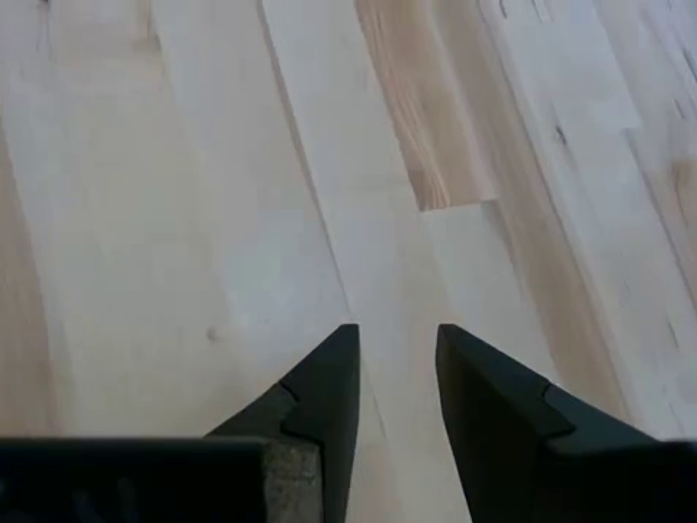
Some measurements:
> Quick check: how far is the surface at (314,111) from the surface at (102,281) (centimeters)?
10.2 cm
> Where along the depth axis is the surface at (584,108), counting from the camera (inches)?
10.3 in
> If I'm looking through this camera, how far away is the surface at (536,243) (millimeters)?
220 mm
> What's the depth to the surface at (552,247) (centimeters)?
22.4 cm
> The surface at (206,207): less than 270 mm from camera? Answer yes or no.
yes
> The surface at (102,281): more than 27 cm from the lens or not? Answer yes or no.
no
